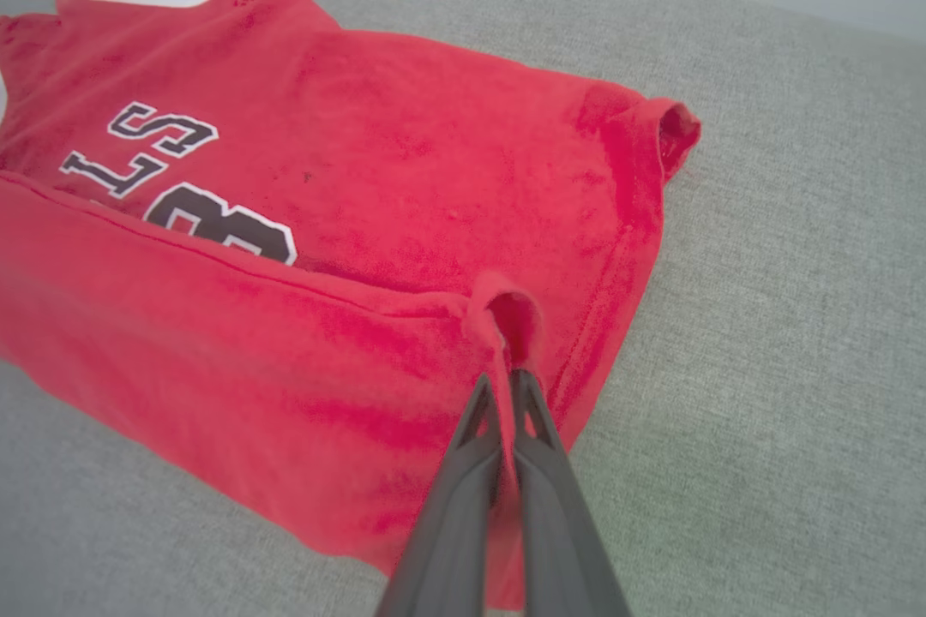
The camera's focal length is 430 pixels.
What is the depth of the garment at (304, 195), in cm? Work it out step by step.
Real size ≈ 21.2 cm
Opposite edges: (220, 489), (351, 31)
Size in pixels = √((351 − 220)² + (489 − 31)²) = 476 px
Depth = focal length × real size ÷ size in pixels = 430 × 21.2 ÷ 476 = 19.2 cm
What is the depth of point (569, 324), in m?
0.160
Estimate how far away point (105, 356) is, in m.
0.171
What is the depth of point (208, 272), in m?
0.166
